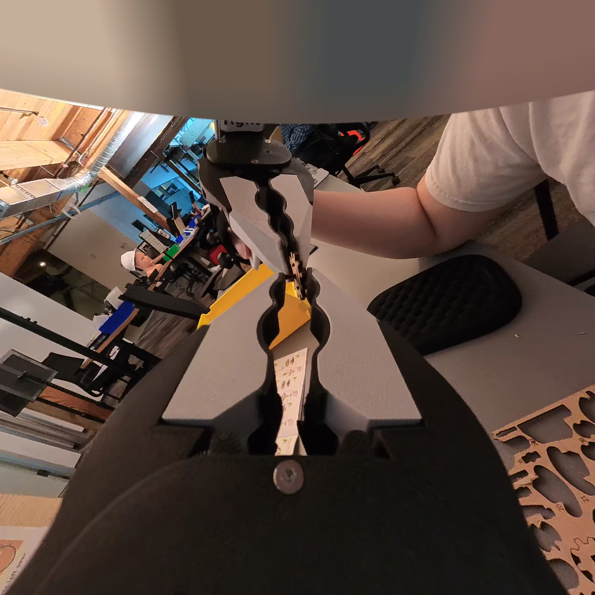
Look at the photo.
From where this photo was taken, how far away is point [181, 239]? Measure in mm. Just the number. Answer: 4727
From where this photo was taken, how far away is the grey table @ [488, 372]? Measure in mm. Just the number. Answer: 264
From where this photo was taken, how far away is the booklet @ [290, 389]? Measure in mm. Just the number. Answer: 443
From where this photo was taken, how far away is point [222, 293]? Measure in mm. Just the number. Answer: 1212
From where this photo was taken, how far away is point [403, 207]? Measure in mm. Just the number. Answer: 350
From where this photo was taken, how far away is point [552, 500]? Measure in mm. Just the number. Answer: 188
